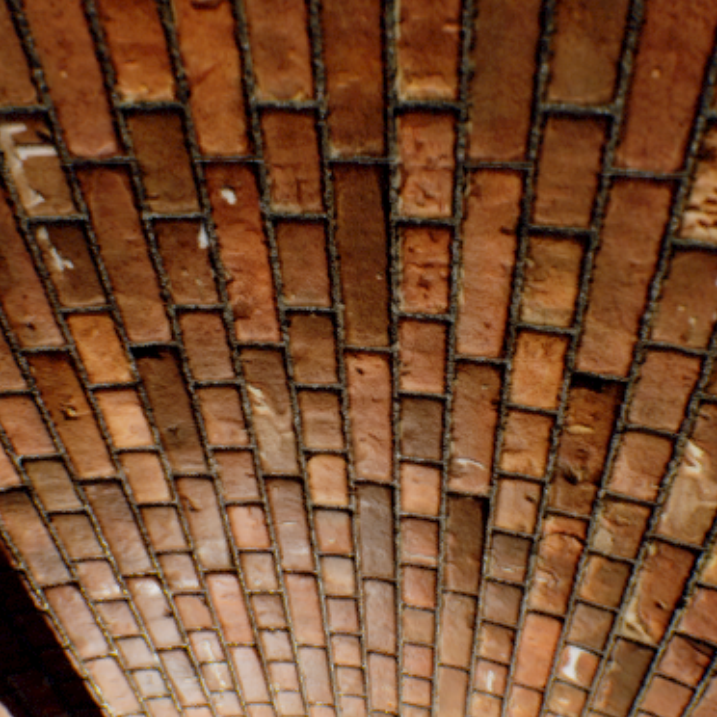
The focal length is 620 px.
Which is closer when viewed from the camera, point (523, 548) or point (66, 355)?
point (66, 355)

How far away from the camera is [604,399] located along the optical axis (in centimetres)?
96

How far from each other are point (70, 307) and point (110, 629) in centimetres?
93

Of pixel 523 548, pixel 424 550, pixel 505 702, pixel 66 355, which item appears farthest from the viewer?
pixel 505 702

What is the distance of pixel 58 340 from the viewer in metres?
1.07

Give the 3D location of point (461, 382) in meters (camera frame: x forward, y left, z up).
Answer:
(1.03, -0.17, -0.04)

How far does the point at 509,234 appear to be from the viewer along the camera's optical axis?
0.86m

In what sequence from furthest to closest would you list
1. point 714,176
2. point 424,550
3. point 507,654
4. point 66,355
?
point 507,654
point 424,550
point 66,355
point 714,176

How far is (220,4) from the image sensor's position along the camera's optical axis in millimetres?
776

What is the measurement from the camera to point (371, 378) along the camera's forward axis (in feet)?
3.50

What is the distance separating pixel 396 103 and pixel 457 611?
3.61ft

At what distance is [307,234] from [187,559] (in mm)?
868

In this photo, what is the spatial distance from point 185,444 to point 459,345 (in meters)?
0.58

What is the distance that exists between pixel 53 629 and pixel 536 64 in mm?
1597

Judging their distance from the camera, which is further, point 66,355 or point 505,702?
point 505,702

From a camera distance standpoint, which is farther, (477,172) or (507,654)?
(507,654)

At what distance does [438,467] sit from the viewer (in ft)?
3.77

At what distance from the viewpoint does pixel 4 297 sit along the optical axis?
1.02 meters

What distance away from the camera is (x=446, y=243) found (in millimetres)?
895

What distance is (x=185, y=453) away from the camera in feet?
4.01

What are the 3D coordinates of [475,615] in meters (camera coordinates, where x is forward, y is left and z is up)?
(1.38, -0.27, -0.59)

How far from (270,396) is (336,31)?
601 mm

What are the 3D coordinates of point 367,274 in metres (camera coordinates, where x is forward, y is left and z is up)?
(0.95, -0.01, 0.13)
